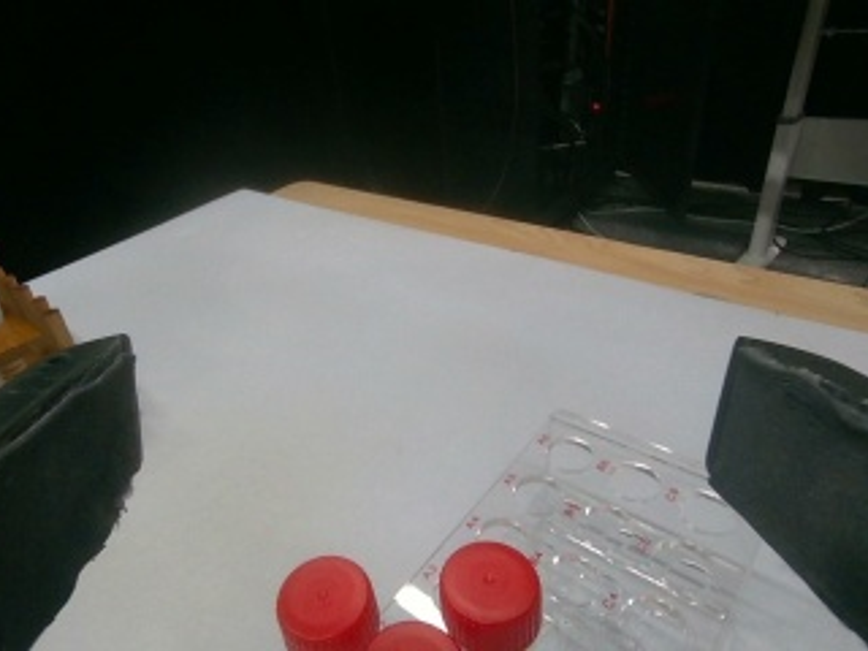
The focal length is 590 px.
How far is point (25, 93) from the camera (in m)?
1.050
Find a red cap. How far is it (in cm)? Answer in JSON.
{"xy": [326, 603], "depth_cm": 12.2}
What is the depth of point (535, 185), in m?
1.747
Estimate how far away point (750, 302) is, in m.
0.434
